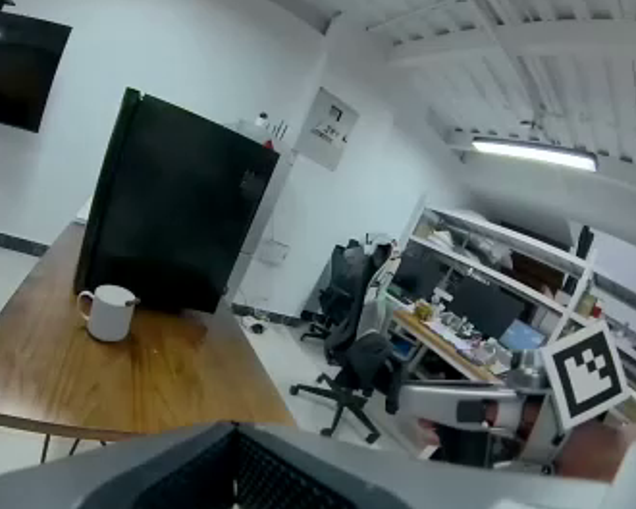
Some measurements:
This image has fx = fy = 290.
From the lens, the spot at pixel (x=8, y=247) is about 1.45m away.
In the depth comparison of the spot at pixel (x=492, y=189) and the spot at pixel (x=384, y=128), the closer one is the spot at pixel (x=384, y=128).
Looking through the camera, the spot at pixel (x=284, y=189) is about 2.45m away.
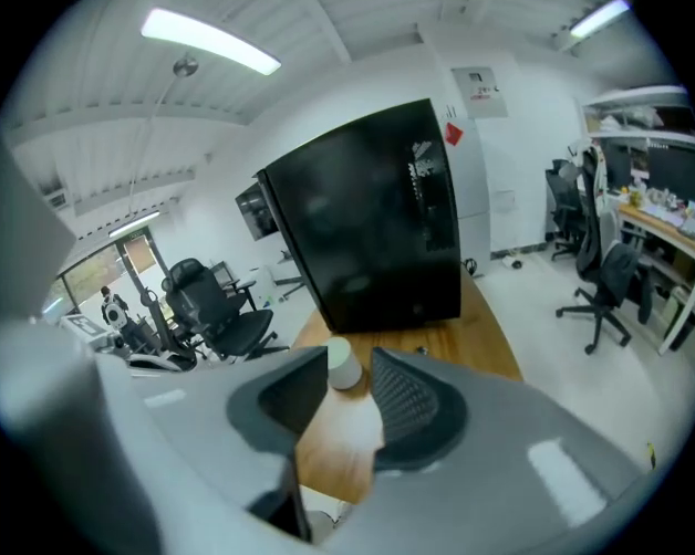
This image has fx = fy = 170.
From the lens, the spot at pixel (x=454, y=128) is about 0.88m away.
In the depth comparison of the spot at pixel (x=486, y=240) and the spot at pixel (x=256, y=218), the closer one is the spot at pixel (x=486, y=240).
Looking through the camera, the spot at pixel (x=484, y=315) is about 0.36m away.
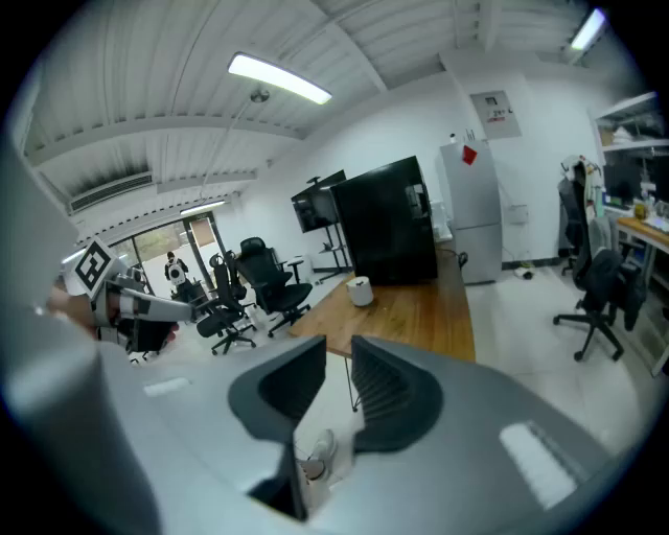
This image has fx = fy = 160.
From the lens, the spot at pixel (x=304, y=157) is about 2.61m away.
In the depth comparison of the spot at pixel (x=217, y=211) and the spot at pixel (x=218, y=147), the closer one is the spot at pixel (x=218, y=147).
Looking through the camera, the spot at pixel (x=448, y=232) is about 1.04m away.
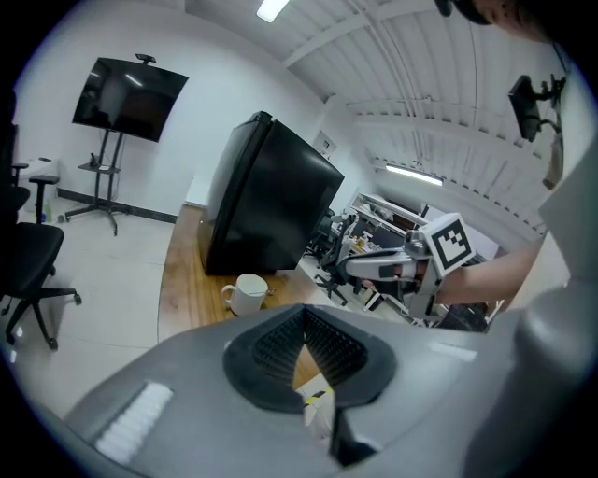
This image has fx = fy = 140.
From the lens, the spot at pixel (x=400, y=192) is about 3.42m away.
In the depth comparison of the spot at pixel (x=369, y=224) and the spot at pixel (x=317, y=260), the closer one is the spot at pixel (x=317, y=260).
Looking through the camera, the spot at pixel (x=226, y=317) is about 0.30m away.
